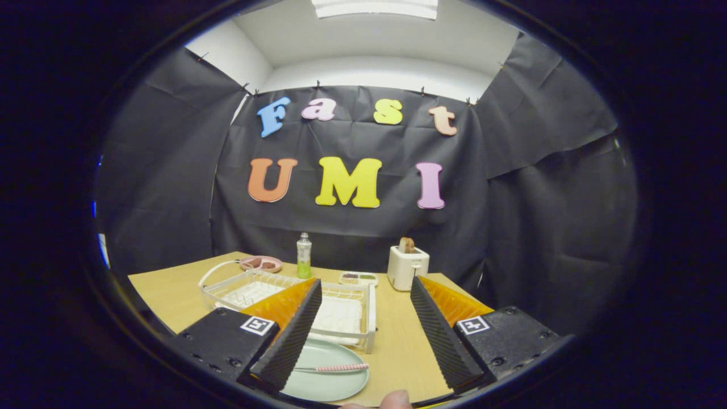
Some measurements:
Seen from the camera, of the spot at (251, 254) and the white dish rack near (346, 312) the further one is the spot at (251, 254).
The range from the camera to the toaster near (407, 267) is 60.0 cm.
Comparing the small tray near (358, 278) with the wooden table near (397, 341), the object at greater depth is the small tray.
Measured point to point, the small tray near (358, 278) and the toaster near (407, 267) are 22.0 cm apart.
